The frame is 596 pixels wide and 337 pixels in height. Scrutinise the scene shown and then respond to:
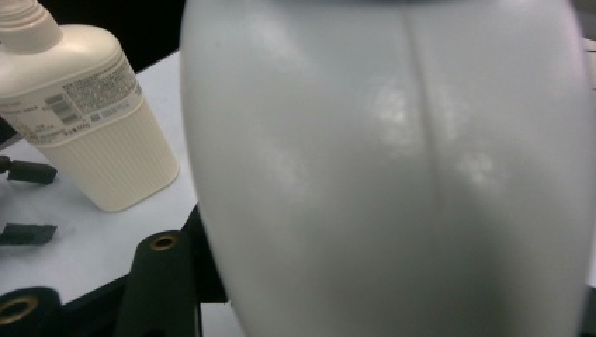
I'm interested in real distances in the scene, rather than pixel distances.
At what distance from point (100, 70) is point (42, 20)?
4.3 centimetres

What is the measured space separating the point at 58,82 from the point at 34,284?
210mm

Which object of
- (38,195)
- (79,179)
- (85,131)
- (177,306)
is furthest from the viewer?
(38,195)

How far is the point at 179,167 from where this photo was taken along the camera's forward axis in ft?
1.243

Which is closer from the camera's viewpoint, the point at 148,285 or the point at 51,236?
the point at 148,285

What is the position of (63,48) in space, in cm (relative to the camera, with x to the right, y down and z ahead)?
(-16.8, -8.6, 21.8)

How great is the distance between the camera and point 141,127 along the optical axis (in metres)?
0.293

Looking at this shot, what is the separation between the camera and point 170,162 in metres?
0.356

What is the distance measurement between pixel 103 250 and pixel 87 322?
0.306 m

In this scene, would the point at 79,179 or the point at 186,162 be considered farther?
the point at 186,162

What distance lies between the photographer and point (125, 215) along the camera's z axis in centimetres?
34.1

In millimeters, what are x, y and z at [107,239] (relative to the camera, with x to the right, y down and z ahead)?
(-202, 76, 323)

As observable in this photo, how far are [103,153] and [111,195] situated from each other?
0.199 feet

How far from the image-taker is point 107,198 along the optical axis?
323mm

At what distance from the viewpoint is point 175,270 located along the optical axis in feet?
0.212

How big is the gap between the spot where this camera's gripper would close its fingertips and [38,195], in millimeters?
399

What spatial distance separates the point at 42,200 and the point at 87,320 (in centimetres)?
38.8

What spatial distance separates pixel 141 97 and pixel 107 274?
0.583 feet

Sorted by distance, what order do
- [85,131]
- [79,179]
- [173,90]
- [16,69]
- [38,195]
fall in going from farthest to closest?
[173,90] → [38,195] → [79,179] → [85,131] → [16,69]

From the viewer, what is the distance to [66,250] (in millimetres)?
316

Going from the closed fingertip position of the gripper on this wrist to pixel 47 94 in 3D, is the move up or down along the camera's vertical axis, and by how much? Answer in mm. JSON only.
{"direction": "up", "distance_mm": 60}

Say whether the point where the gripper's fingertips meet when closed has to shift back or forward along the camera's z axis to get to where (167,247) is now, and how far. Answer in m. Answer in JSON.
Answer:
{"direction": "back", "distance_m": 0.040}

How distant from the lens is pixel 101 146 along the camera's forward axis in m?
0.278

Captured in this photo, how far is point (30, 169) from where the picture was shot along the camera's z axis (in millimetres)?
347

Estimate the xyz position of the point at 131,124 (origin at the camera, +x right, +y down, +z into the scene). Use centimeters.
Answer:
(-15.4, -4.1, 28.2)

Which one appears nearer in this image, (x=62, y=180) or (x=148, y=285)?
(x=148, y=285)

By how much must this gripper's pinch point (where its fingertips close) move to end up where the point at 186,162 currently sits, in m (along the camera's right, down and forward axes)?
(-0.149, -0.014, 0.273)
